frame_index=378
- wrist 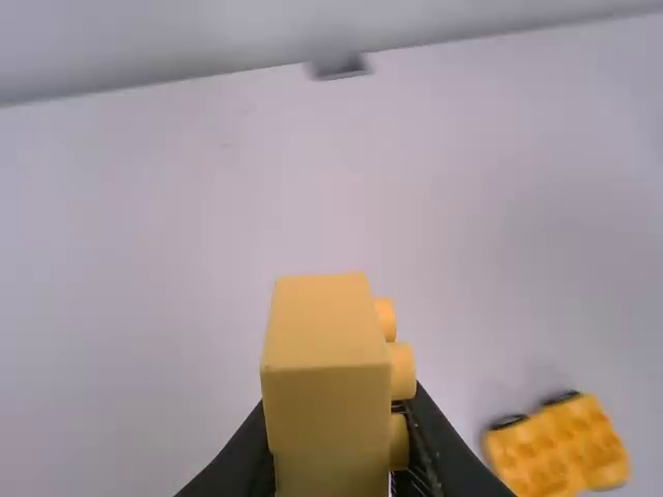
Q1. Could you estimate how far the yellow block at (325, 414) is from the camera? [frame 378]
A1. 6.2 centimeters

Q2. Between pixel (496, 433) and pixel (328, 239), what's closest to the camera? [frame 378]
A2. pixel (496, 433)

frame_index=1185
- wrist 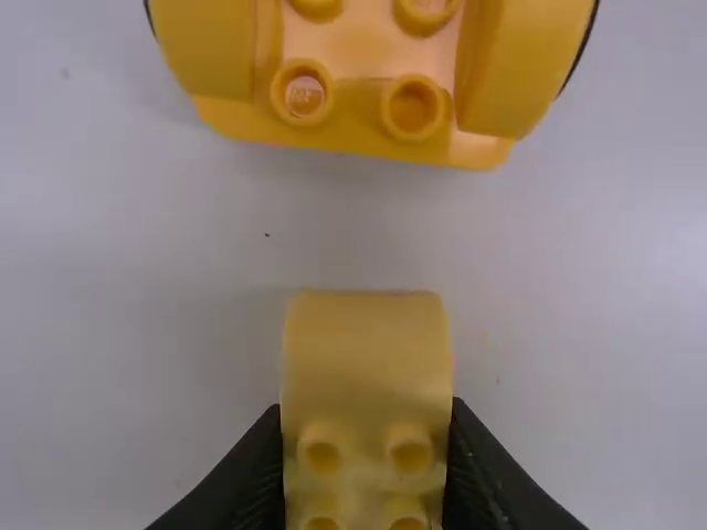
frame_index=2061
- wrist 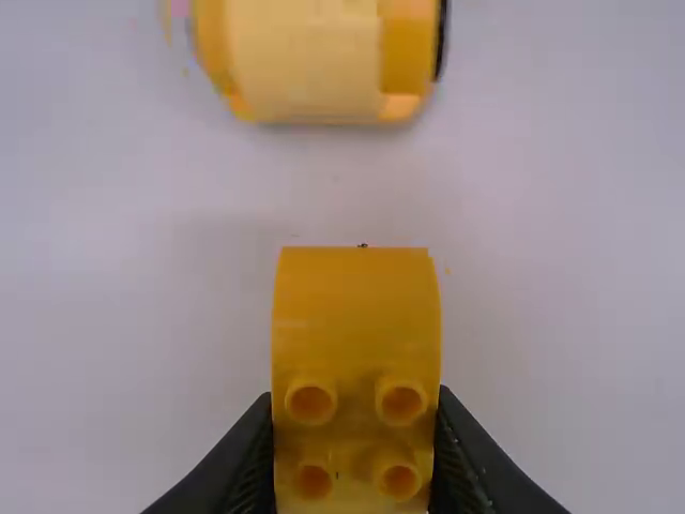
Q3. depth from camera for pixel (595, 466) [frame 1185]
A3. 11.1 centimeters

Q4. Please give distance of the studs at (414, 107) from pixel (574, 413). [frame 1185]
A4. 8.5 centimeters

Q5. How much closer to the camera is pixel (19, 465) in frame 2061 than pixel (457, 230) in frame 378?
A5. 20.6 centimeters

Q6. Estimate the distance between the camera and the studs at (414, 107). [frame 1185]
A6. 6.6 centimeters

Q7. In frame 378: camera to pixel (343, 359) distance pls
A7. 6.1 centimeters

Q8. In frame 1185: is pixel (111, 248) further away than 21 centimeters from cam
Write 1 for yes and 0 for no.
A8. 0

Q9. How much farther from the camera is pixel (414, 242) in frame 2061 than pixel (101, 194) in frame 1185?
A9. 3.9 centimeters

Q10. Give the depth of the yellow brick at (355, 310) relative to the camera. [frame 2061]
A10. 7.9 centimeters

